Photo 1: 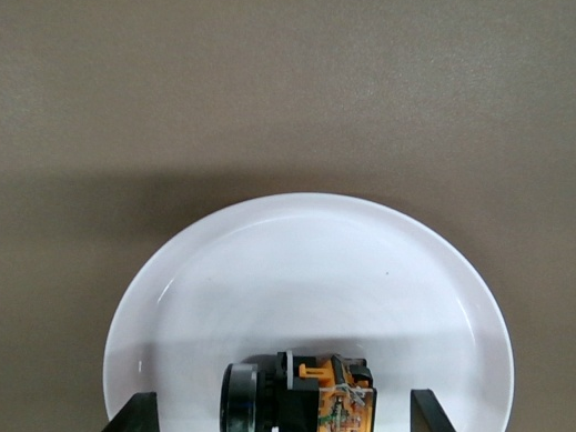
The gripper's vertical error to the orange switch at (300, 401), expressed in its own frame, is 0.8cm down.
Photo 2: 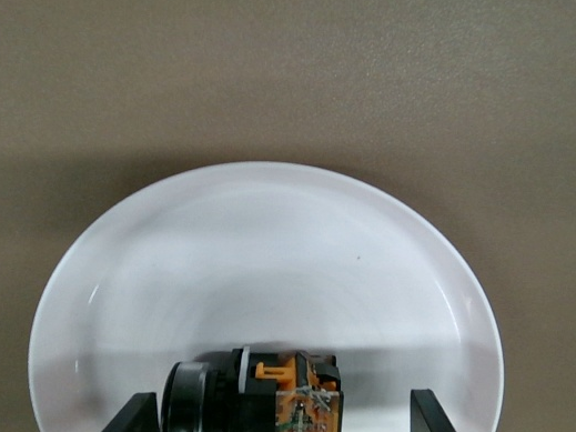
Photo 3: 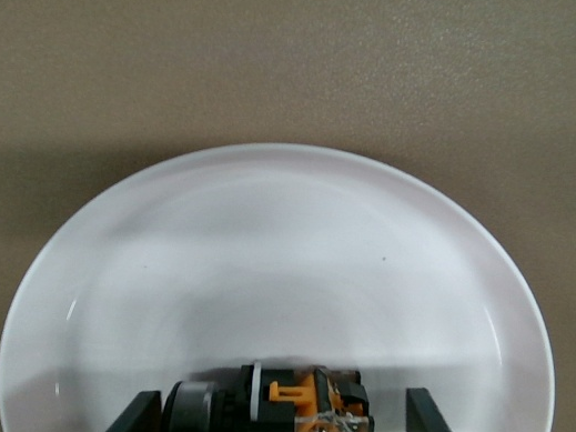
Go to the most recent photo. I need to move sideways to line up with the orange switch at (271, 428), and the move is 0.2cm to the left.
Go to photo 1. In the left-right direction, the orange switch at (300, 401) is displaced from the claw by 0.6cm to the right.
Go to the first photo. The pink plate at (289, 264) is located 5.9cm from the end effector's fingertips.
